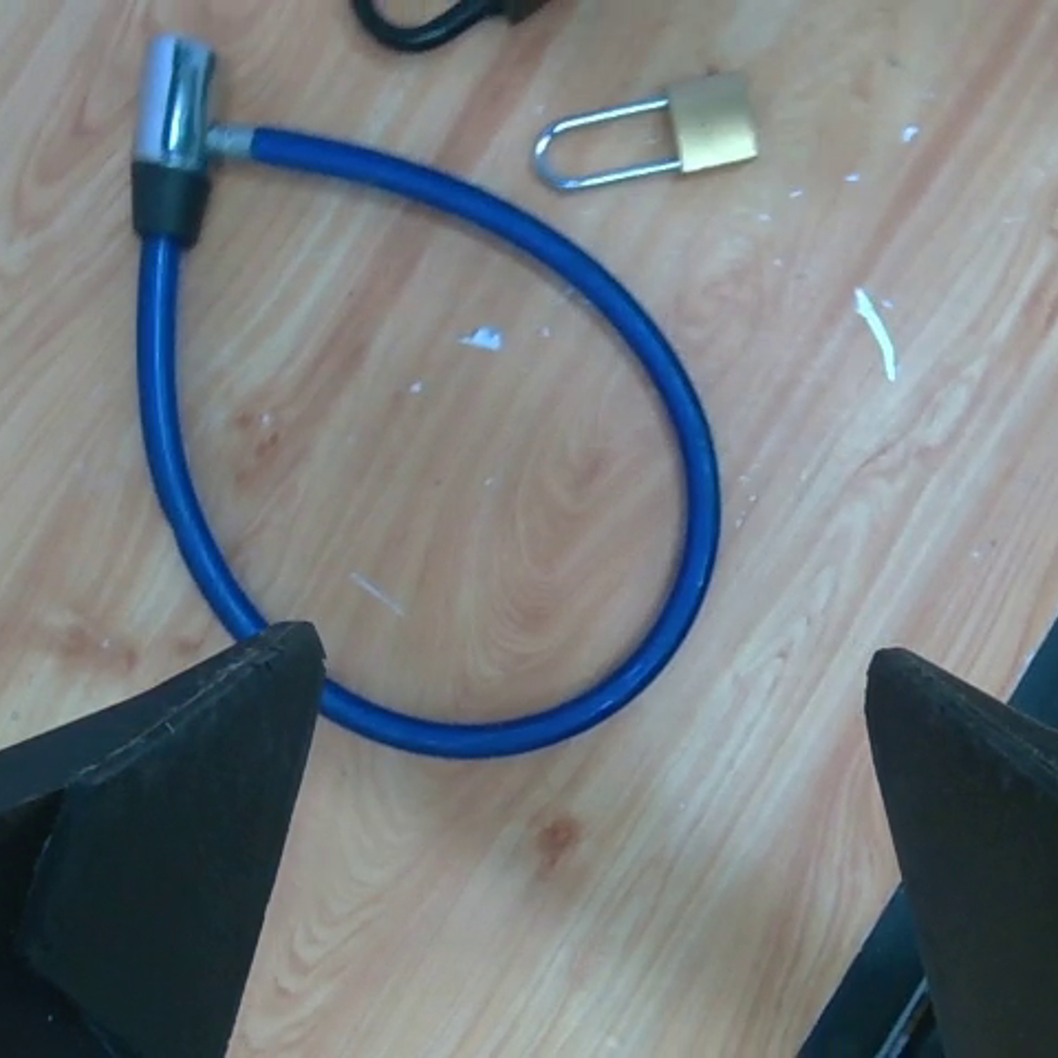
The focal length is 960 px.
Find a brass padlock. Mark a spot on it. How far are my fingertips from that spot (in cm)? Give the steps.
Where the fingertips would meet: at (589, 657), depth ≈ 14.9 cm
Brass padlock: at (710, 109), depth ≈ 31.6 cm
Forward = object depth - fingertip depth = 31.6 - 14.9 = 16.7 cm
Right of the fingertips ≈ 4.0 cm
Down from the fingertips ≈ -16.2 cm
Distance = √(forward² + right² + down²) = √(16.7² + 4.0² + (-16.2)²) = 23.6 cm
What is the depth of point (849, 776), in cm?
33.8
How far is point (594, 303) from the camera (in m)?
0.321
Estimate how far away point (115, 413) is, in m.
0.315
